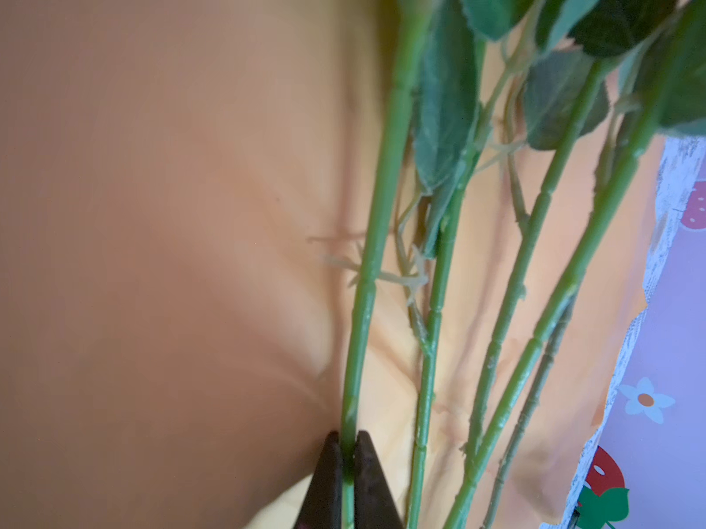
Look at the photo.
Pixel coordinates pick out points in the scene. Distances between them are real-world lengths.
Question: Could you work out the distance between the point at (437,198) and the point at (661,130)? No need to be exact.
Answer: about 6 cm

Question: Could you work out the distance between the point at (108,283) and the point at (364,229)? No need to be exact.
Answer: about 5 cm

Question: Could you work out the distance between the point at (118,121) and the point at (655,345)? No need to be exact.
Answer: about 66 cm

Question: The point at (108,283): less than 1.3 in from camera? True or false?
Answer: false

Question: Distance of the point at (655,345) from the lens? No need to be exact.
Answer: about 45 cm

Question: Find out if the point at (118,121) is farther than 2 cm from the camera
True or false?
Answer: true

